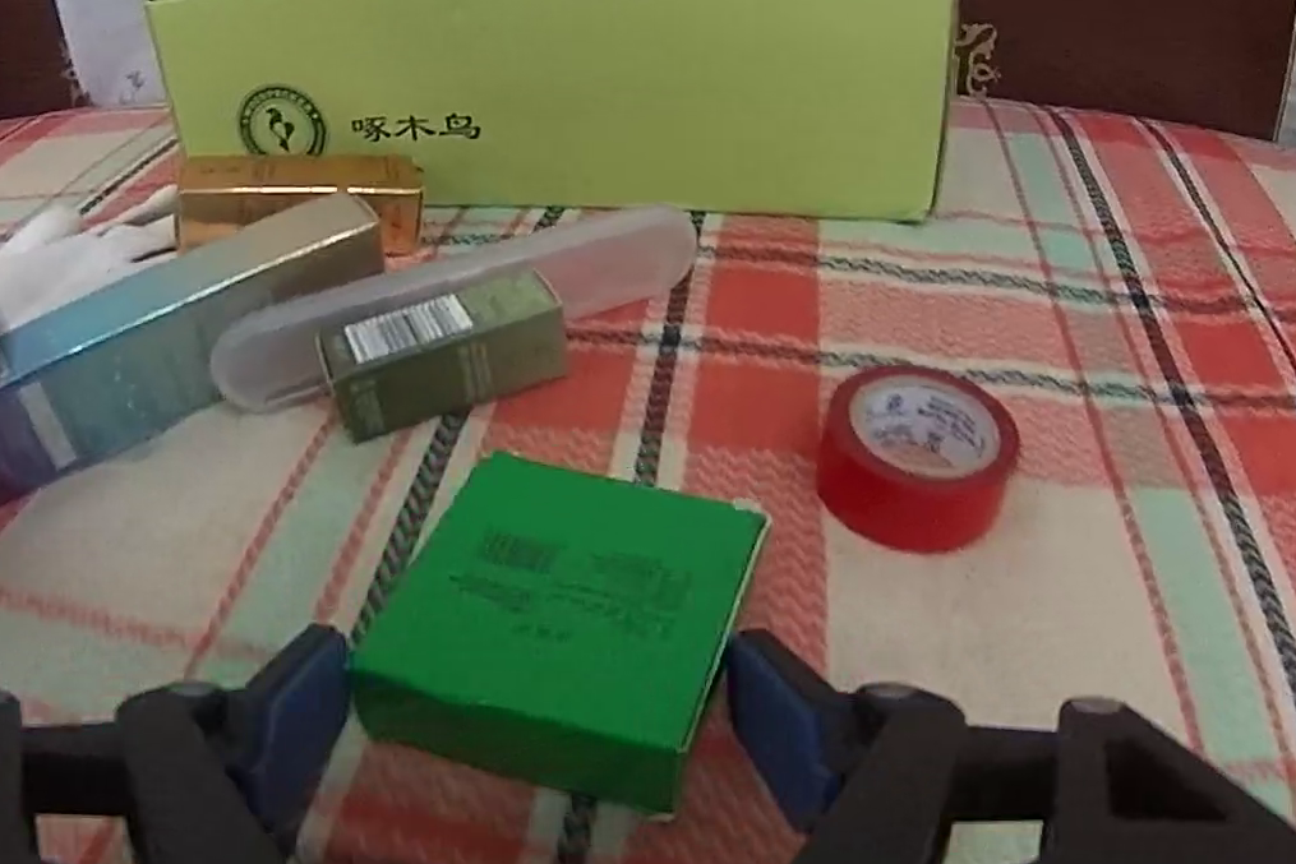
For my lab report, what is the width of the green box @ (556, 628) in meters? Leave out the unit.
0.049
